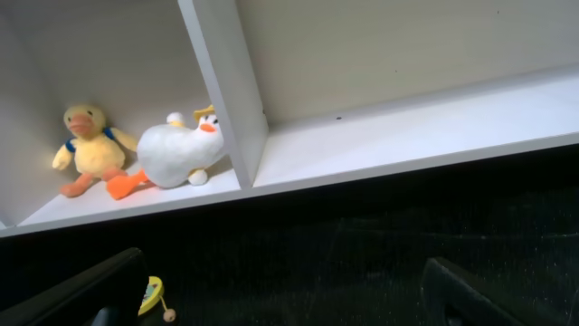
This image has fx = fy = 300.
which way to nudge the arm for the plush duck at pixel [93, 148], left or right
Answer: left
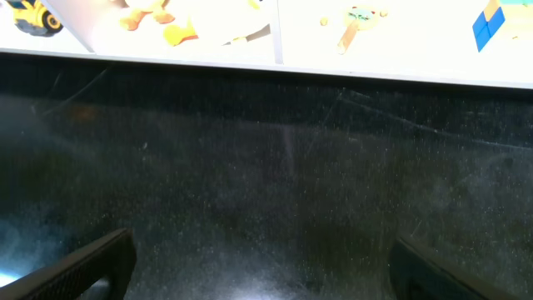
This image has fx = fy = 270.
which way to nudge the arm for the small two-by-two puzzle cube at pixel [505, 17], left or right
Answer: right
